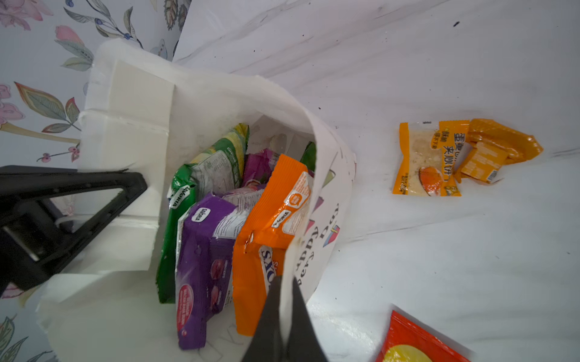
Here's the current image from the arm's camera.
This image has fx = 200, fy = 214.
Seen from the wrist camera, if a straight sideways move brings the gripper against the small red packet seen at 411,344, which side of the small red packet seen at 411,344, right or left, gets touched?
left
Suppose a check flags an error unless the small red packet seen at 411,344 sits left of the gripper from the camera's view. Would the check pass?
no
